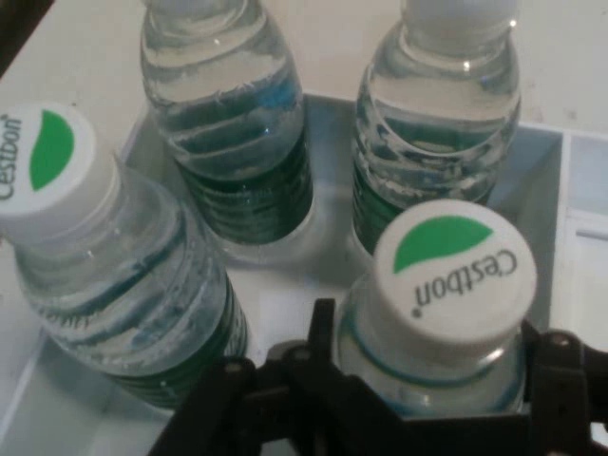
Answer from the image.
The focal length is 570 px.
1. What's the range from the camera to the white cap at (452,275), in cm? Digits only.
12
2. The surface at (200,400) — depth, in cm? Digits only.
12
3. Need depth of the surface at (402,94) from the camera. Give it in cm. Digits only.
20
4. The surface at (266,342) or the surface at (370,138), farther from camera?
surface at (266,342)
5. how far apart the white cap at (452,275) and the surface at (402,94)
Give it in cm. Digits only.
10
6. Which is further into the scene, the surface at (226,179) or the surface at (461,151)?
surface at (226,179)
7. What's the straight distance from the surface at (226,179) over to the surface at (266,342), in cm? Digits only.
10
